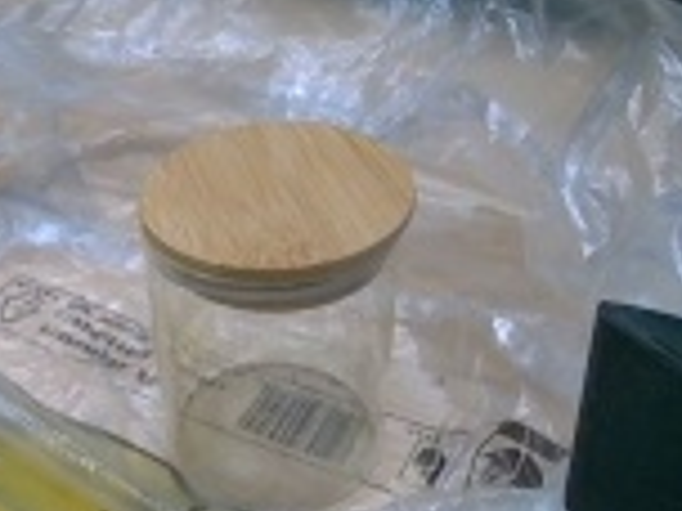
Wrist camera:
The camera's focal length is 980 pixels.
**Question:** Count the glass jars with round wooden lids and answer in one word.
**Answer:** One

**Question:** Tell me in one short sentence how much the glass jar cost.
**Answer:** I can't tell the jar's price from the photo.

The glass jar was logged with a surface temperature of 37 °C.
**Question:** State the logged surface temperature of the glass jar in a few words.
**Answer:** 37 °C

**Question:** Okay, point (563, 15) versus the wooden lid near (275, 208): which one's closer to the camera?
**Answer:** wooden lid near (275, 208)

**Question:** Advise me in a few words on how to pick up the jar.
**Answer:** Grip the glass sides gently.

